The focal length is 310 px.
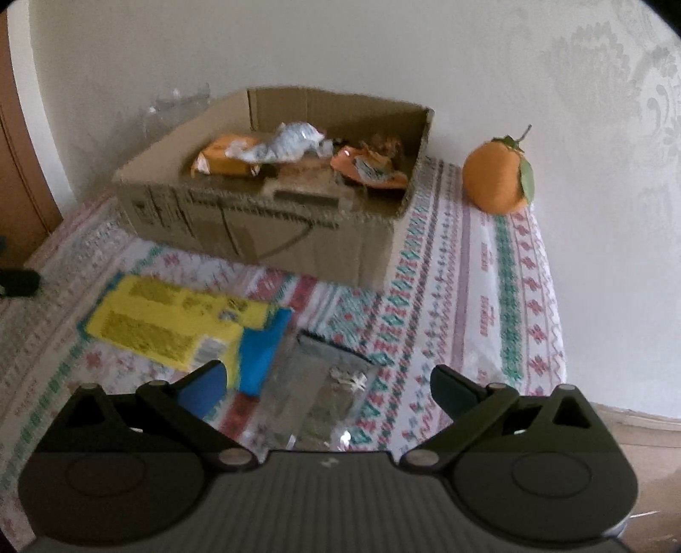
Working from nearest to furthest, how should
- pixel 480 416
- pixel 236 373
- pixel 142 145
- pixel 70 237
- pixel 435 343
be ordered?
pixel 480 416 < pixel 236 373 < pixel 435 343 < pixel 70 237 < pixel 142 145

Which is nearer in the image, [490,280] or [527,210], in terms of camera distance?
[490,280]

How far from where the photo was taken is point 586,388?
589mm

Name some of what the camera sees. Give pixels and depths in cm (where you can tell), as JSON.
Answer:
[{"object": "open cardboard box", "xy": [273, 238], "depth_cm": 21.2}, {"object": "patterned cloth", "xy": [490, 298], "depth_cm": 23.6}, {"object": "crumpled silver wrapper", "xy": [290, 143], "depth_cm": 28.5}, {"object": "clear plastic packet", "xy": [324, 391]}, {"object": "leaf", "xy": [527, 180], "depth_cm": 27.0}]

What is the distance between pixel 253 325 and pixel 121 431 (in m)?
0.15

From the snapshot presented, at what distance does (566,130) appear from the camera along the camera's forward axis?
0.897ft

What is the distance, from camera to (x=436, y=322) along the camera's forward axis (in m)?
0.22

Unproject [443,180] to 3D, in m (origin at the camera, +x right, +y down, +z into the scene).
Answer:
(0.141, -0.137, 0.356)

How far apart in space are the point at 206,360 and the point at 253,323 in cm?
4.0

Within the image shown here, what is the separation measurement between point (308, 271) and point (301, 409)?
0.10 m

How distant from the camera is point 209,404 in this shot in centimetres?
10.8

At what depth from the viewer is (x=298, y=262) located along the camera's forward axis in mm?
225

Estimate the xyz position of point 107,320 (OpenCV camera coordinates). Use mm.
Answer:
(-172, 22, 201)

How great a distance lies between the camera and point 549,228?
378 mm

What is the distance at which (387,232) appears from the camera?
0.18 meters

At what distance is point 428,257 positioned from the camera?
0.27 meters

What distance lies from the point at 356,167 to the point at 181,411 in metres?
0.27

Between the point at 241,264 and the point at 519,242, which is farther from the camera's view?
the point at 519,242
